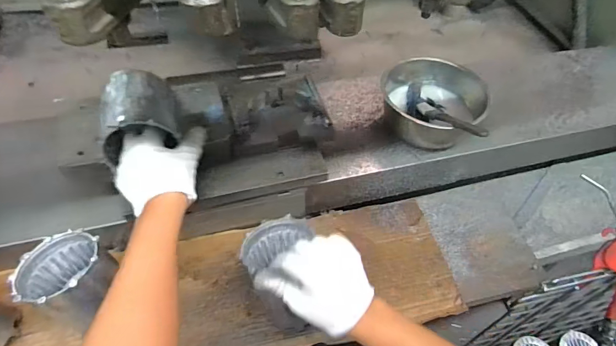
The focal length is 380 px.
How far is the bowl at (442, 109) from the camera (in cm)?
69.6
